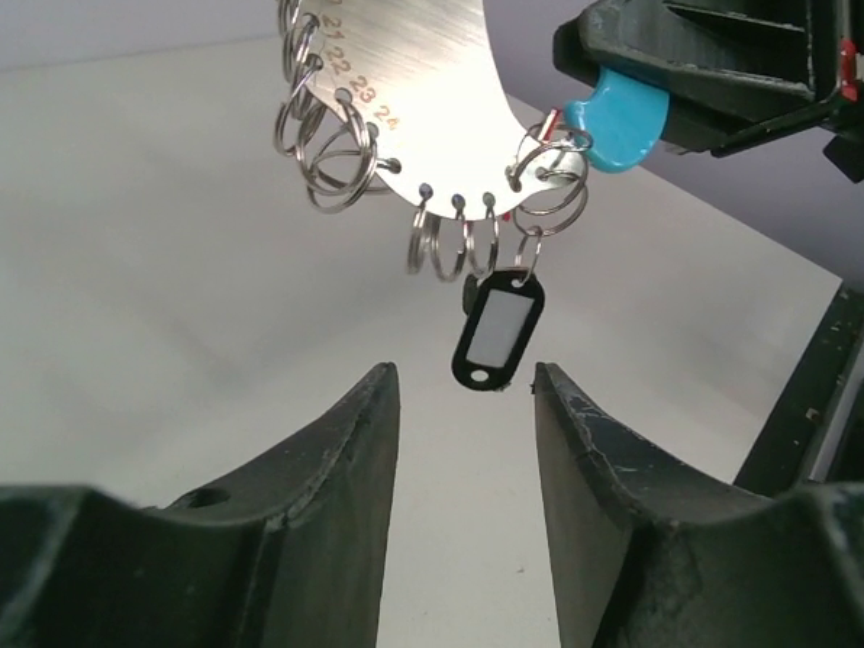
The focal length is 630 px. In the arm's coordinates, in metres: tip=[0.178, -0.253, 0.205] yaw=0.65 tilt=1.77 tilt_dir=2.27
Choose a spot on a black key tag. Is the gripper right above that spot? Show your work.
Black key tag: at (495, 331)
Going straight down, the gripper lands: below the image
Gap right in the image: about 0.013 m
Gap up in the image: about 0.042 m
Image right, in the arm's axes = (cos(yaw), sin(yaw)) = (cos(0.65), sin(0.65)) = (0.796, 0.605)
Image up, in the arm's axes = (-sin(yaw), cos(yaw)) = (-0.605, 0.796)
Move = gap right * image right + gap up * image up = 0.013 * (0.796, 0.605) + 0.042 * (-0.605, 0.796) = (-0.015, 0.041) m
Target = tip + move = (0.178, -0.253) + (-0.015, 0.041) = (0.163, -0.212) m
Distance to move = sqrt((-0.015)^2 + 0.041^2) = 0.044 m
Lined up (within 0.02 m)? 0.044 >= 0.02, so no
